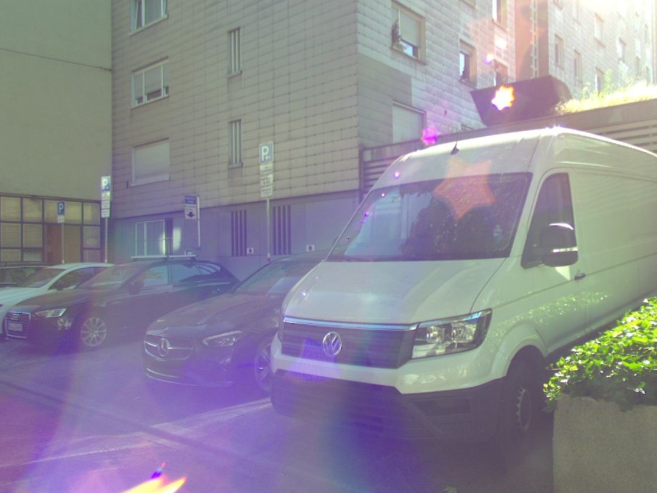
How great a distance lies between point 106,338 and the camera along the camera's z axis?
9.94 m

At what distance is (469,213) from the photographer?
5520mm

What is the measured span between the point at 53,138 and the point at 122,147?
7.82ft

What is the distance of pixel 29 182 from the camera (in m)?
20.4

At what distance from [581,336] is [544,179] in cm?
133

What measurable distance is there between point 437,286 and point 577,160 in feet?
7.11

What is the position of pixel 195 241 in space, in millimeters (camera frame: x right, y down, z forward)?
(-4366, -158, 19388)

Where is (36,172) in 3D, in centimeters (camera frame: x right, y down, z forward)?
(-1023, -252, 2060)

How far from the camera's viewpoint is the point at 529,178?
4741mm

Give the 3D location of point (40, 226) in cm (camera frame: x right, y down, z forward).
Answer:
(-1026, -69, 2096)

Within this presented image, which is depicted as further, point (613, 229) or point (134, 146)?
point (134, 146)

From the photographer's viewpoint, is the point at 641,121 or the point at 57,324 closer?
the point at 57,324

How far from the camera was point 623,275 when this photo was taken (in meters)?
5.82

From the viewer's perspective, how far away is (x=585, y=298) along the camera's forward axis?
495 centimetres

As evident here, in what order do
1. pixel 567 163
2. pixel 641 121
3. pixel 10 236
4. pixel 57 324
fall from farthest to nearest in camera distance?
pixel 10 236 → pixel 641 121 → pixel 57 324 → pixel 567 163

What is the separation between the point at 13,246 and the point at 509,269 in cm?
2022

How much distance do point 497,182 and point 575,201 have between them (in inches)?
27.0

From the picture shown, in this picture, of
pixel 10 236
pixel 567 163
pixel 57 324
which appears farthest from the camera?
pixel 10 236

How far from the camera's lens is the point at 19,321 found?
1019 cm

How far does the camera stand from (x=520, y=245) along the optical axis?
13.9 ft

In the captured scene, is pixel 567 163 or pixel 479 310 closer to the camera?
pixel 479 310

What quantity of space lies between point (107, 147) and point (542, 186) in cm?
2102

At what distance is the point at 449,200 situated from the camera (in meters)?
6.20
